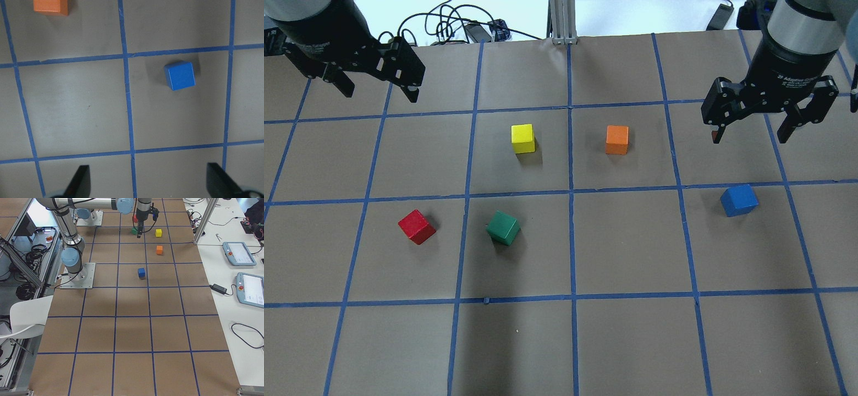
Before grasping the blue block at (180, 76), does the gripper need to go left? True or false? false
